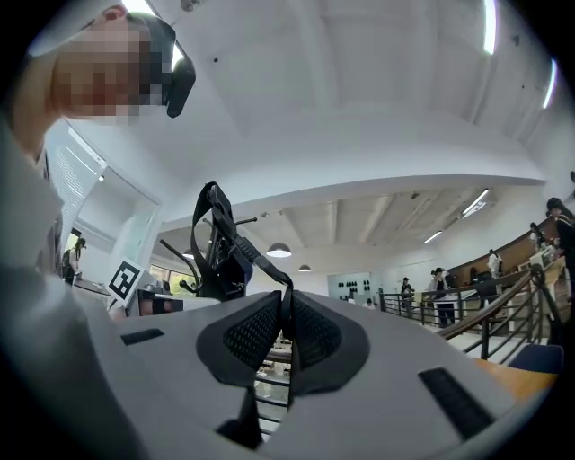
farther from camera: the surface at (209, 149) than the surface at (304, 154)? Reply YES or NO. YES
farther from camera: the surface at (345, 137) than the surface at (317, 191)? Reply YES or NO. YES
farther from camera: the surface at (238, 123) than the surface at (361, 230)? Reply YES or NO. NO
